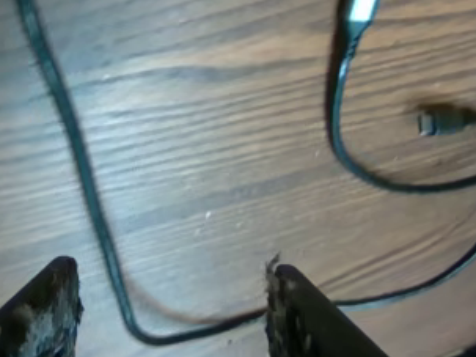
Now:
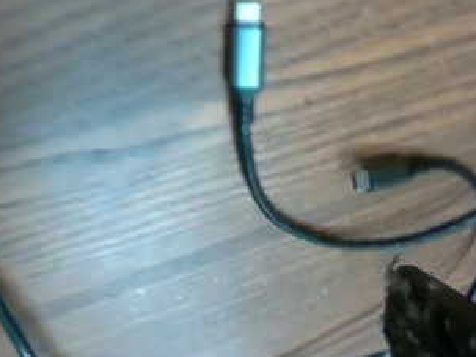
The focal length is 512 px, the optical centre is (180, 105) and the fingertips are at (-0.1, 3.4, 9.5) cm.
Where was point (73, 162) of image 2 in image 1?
[186, 77]
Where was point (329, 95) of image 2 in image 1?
[414, 40]
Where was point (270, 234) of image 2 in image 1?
[331, 170]
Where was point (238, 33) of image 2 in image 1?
out of view
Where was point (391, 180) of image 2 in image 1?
[450, 127]
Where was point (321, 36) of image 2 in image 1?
out of view
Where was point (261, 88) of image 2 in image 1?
[369, 23]
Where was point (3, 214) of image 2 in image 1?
[114, 122]
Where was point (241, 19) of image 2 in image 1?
out of view
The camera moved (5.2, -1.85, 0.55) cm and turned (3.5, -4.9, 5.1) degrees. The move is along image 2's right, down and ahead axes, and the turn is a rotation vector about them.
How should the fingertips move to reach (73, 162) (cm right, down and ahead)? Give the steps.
Same point in image 1: (186, 77)
Lens distortion: small
With the camera's turn undone = (186, 77) rotated by (-3.5, 4.9, -5.1) degrees = (229, 106)
Disparity in x = 229 - 73 = 156 px
Pixels from centre = 229 - 180 = 49 px
Depth = (focal length · move right - pixels from centre · move ahead) / disparity = (512 · 5.2 - 49 · 0.55) / 156 = (2662.4 - 26.95) / 156 = 2635.45 / 156 = 16.9 cm
Right of the camera = (x - centre x) · depth / focal length = (73 - 180) · 16.9 / 512 = -3.5 cm
Down from the camera = (y - centre y) · depth / focal length = (162 - 105) · 16.9 / 512 = 1.9 cm
Offset = (right, down, depth) - fingertips = (-3.5, 1.9, 16.9) - (-0.1, 3.4, 9.5) = (-3.4, -1.5, 7.4) cm
Between the fingers? no
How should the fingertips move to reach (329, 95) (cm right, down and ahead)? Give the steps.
Same point in image 1: (414, 40)
Lens distortion: small
With the camera's turn undone = (414, 40) rotated by (-3.5, 4.9, -5.1) degrees = (462, 46)
Disparity in x = 462 - 329 = 133 px
Pixels from centre = 462 - 180 = 282 px
Depth = (focal length · move right - pixels from centre · move ahead) / disparity = (512 · 5.2 - 282 · 0.55) / 133 = (2662.4 - 155.1) / 133 = 2507.3 / 133 = 18.9 cm
Right of the camera = (x - centre x) · depth / focal length = (329 - 180) · 18.9 / 512 = 5.5 cm
Down from the camera = (y - centre y) · depth / focal length = (95 - 105) · 18.9 / 512 = -0.4 cm
Offset = (right, down, depth) - fingertips = (5.5, -0.4, 18.9) - (-0.1, 3.4, 9.5) = (5.6, -3.8, 9.4) cm
Between the fingers? no
